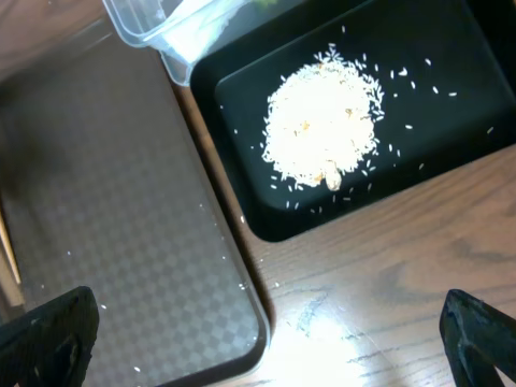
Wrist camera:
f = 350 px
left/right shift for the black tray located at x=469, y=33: Right by 18.2 cm
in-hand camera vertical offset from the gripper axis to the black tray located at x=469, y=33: Up by 7.2 cm
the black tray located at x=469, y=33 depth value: 31.0 cm
